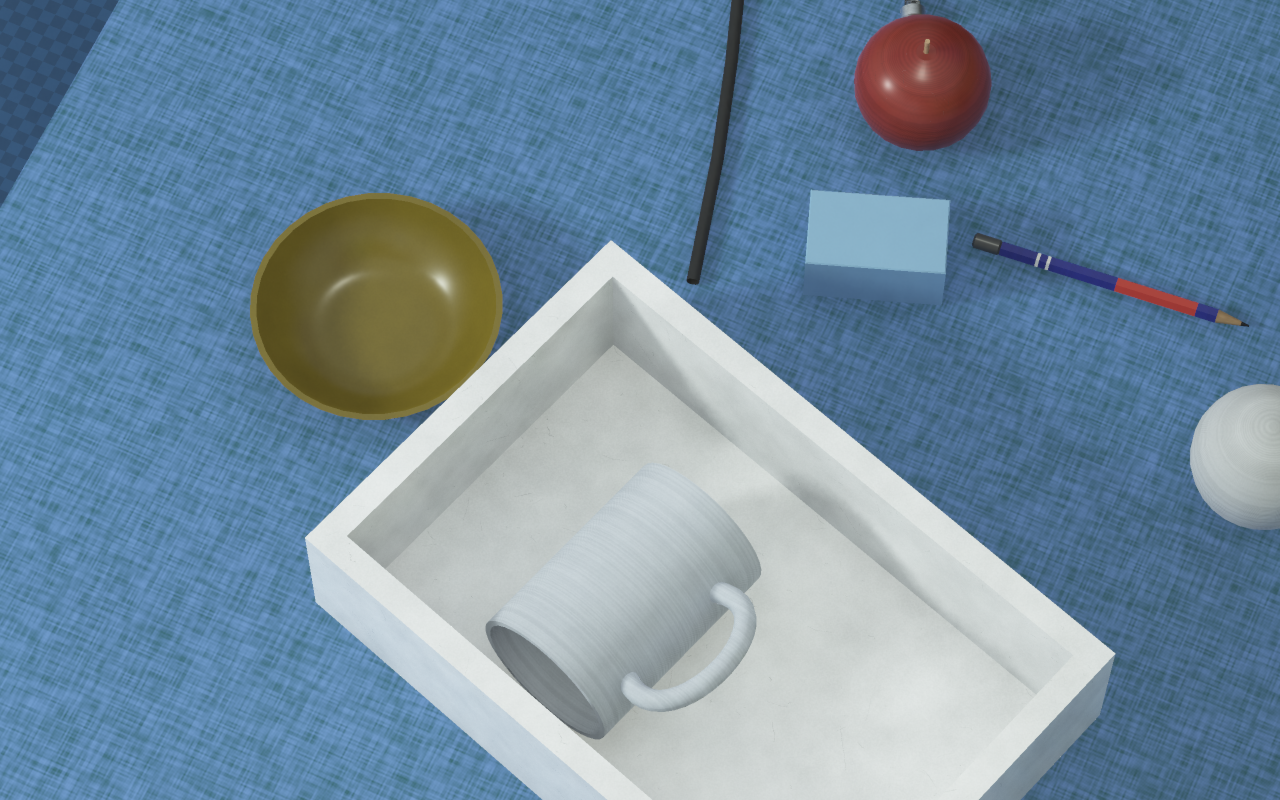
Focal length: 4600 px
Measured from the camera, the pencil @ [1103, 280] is 2.16 metres away.
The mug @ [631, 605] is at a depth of 2.02 metres.
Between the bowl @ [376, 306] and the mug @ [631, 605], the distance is 0.23 metres.
